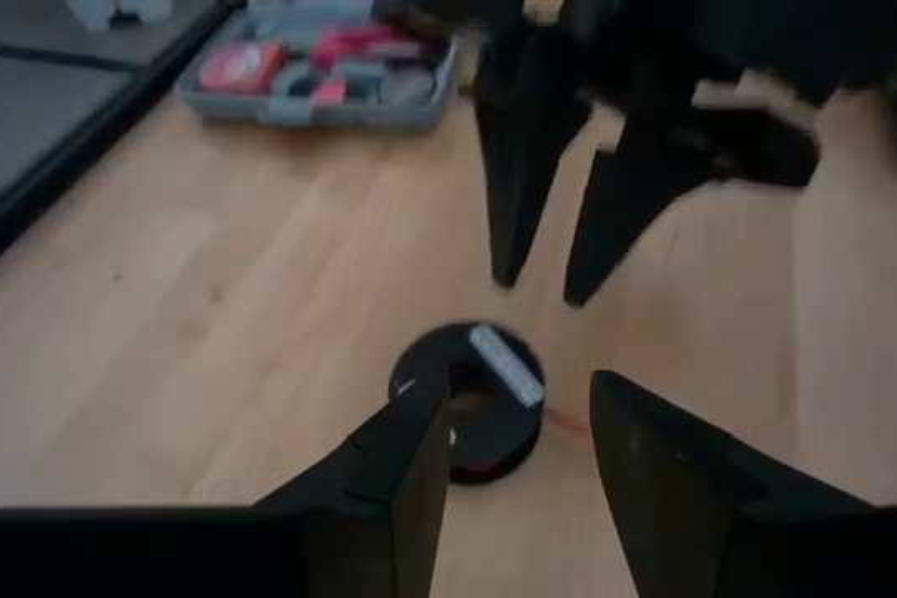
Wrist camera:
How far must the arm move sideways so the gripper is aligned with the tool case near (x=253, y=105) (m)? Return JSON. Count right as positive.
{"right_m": -0.168}
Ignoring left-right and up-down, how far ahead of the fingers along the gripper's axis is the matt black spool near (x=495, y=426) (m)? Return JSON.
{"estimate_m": 0.096}
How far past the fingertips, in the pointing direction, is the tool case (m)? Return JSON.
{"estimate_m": 0.311}
